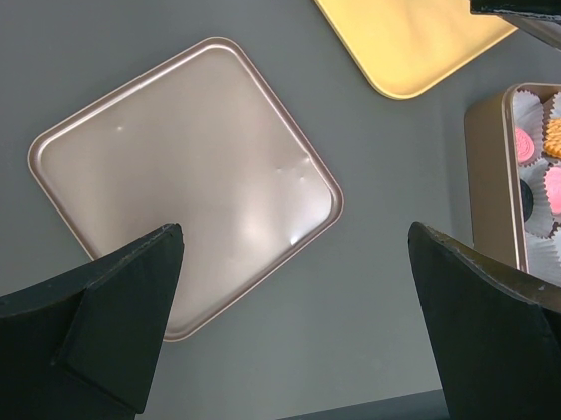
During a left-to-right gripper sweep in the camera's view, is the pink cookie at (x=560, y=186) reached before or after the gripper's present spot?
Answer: after
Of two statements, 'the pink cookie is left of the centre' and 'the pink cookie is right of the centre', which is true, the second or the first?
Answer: the second
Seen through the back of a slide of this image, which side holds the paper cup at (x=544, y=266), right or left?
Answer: left
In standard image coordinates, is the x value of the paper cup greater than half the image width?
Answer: yes
